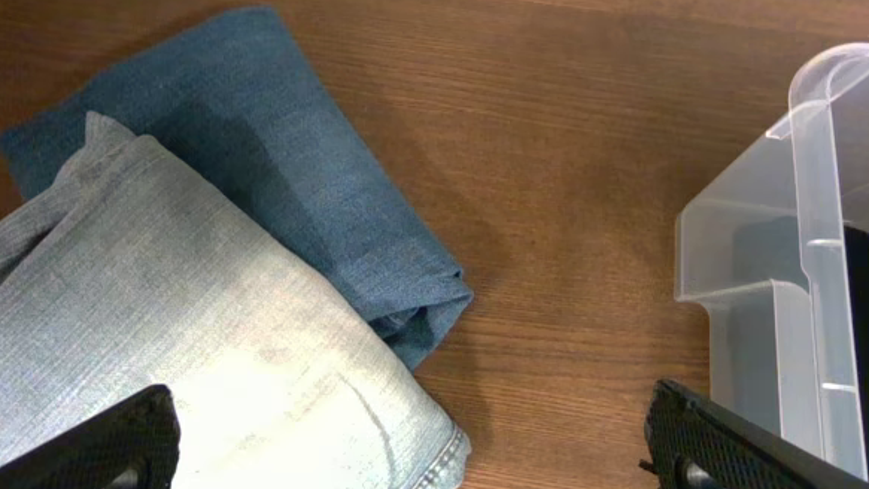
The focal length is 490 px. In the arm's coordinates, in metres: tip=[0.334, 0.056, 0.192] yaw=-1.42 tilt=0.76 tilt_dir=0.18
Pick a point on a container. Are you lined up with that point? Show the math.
Container: pixel (807, 184)
Going straight down, the gripper lands at: (421, 398)
Error right in the image ≈ 0.143 m
Error up in the image ≈ 0.078 m
Image right, in the arm's axes = (cos(yaw), sin(yaw)) = (cos(-1.42), sin(-1.42)) = (0.150, -0.989)
Image up, in the arm's axes = (-sin(yaw), cos(yaw)) = (0.989, 0.150)
Move = error right × image right + error up × image up = 0.143 × (0.150, -0.989) + 0.078 × (0.989, 0.150) = (0.099, -0.130) m
Target = tip + move = (0.334, 0.056) + (0.099, -0.130) = (0.433, -0.074) m
Length of the move = √(0.099² + (-0.130)²) = 0.163 m
Lined up (within 0.02 m)? 0.163 ≥ 0.02, so no
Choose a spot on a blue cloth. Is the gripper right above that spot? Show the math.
Blue cloth: pixel (221, 93)
Going straight down, the gripper lands at: (421, 398)
Error right in the image ≈ -0.121 m
Error up in the image ≈ 0.171 m
Image right, in the arm's axes = (cos(yaw), sin(yaw)) = (cos(-1.42), sin(-1.42)) = (0.150, -0.989)
Image up, in the arm's axes = (-sin(yaw), cos(yaw)) = (0.989, 0.150)
Move = error right × image right + error up × image up = -0.121 × (0.150, -0.989) + 0.171 × (0.989, 0.150) = (0.151, 0.145) m
Target = tip + move = (0.334, 0.056) + (0.151, 0.145) = (0.485, 0.201) m
Length of the move = √(0.151² + 0.145²) = 0.209 m
Lined up (within 0.02 m)? 0.209 ≥ 0.02, so no
